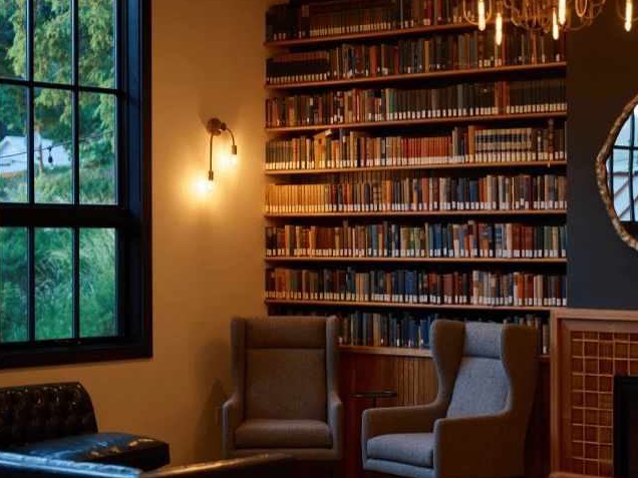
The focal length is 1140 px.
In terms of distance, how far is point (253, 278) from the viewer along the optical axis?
25.6 feet

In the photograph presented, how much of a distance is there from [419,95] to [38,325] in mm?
2735

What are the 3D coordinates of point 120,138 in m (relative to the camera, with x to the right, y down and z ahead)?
(-1.24, -0.63, 7.15)

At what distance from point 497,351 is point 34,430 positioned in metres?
2.62

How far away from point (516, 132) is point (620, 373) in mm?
1590

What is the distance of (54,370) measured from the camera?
6668 millimetres

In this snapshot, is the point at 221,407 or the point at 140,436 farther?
the point at 221,407

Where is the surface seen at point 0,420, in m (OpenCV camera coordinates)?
(-1.67, 0.95, 6.02)

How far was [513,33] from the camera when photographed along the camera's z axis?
687 centimetres

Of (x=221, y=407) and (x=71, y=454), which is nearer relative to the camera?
(x=71, y=454)

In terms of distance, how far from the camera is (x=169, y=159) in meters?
7.25

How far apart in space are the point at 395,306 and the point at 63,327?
208cm

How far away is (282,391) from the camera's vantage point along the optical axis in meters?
7.19

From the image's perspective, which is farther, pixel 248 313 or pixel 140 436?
pixel 248 313

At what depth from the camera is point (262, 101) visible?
25.8 feet

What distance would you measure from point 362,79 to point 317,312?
1624 mm

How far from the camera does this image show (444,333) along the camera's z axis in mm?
6783

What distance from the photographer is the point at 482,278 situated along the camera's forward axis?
6.97m

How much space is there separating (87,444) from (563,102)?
3.33m

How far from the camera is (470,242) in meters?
7.01

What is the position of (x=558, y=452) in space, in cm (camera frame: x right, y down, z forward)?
(137, 122, 643)
